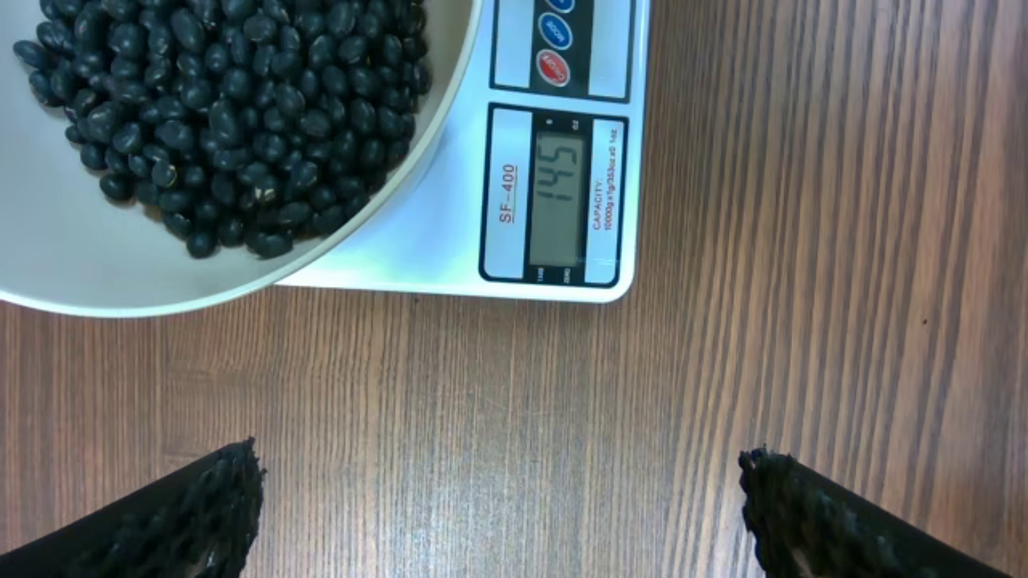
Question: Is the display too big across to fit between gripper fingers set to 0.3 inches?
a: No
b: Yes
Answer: b

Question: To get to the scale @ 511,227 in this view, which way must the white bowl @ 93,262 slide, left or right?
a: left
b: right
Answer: b

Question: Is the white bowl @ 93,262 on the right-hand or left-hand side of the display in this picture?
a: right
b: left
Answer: b

